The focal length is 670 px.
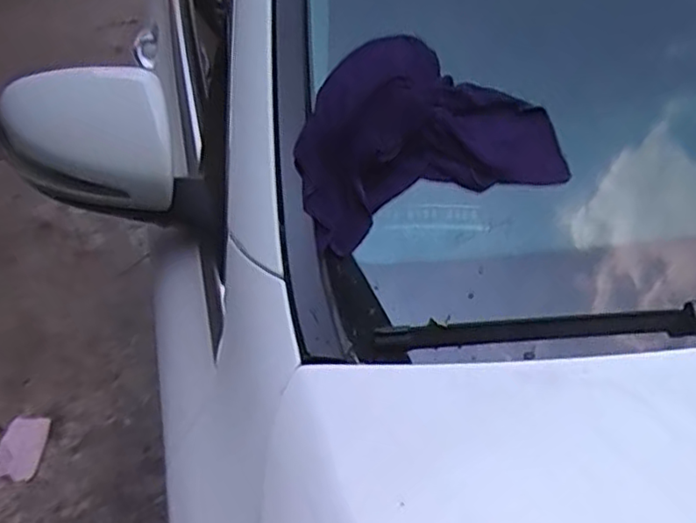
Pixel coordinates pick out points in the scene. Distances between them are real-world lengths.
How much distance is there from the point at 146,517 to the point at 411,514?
132.1 centimetres

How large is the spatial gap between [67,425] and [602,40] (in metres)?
1.62

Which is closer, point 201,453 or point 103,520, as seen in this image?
point 201,453

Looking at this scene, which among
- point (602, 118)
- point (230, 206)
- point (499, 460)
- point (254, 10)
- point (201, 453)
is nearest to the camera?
point (499, 460)

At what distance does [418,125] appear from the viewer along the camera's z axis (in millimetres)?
615

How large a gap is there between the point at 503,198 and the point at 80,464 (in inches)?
59.55

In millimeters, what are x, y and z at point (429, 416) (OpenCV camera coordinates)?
(57, 108, 465)

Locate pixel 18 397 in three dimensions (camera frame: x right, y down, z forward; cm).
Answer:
(-93.1, 38.3, 188.5)

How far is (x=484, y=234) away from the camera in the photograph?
1.981 ft

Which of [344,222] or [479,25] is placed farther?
[479,25]

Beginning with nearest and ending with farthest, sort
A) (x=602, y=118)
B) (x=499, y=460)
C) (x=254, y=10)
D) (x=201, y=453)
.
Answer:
(x=499, y=460)
(x=201, y=453)
(x=254, y=10)
(x=602, y=118)

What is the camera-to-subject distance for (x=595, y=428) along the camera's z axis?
0.44m

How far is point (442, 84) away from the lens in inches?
24.96

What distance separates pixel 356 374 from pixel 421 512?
12.1cm

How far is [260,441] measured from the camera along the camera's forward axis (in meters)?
0.51

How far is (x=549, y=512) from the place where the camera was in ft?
1.34

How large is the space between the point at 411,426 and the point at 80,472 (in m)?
1.51

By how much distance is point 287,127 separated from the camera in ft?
2.13

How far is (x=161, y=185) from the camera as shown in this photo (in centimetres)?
70.7

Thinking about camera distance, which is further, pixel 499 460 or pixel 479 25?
pixel 479 25

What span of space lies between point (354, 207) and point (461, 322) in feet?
0.47

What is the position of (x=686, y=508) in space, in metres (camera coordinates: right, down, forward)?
(0.204, 0.148, 0.401)

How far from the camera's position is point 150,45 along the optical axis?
132.9 centimetres
